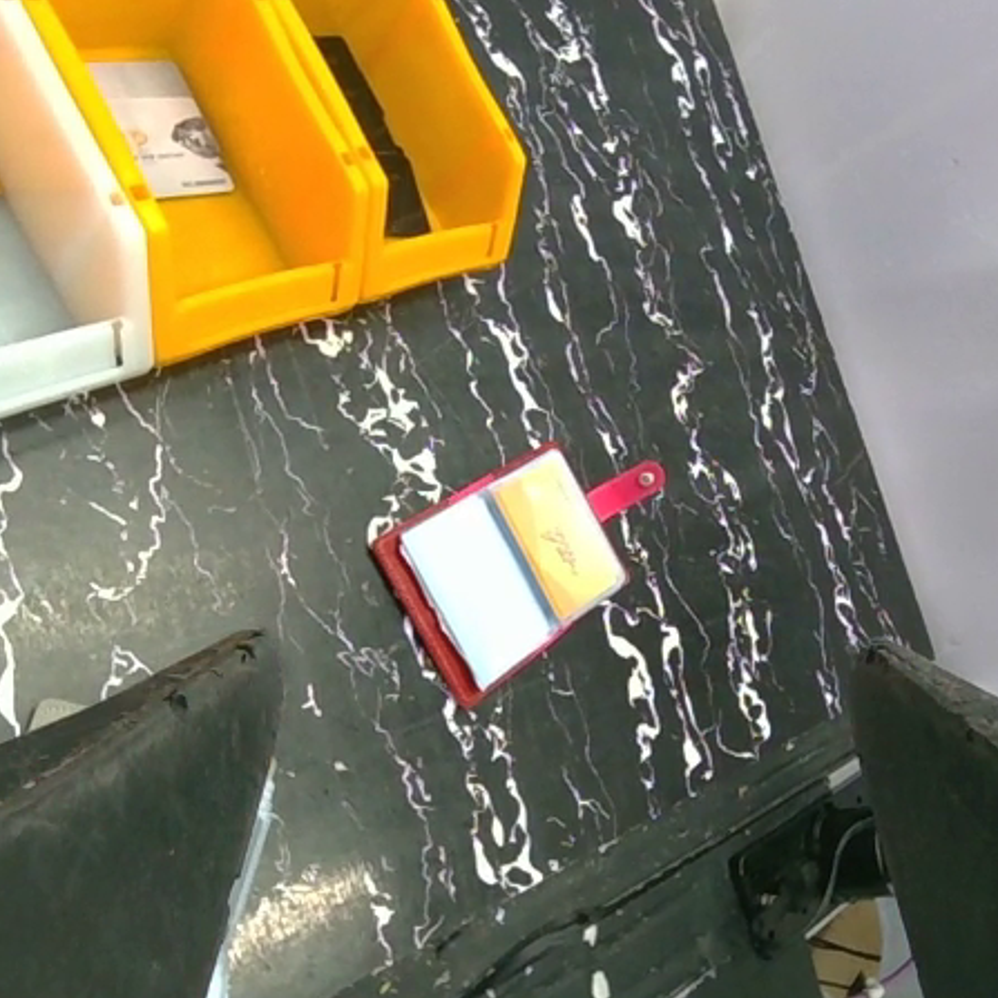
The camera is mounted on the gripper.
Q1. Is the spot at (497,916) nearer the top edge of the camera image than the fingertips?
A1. no

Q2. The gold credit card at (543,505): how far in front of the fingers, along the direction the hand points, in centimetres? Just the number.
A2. 30.2

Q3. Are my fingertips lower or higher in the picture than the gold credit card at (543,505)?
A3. lower

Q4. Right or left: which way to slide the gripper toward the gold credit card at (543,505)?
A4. left

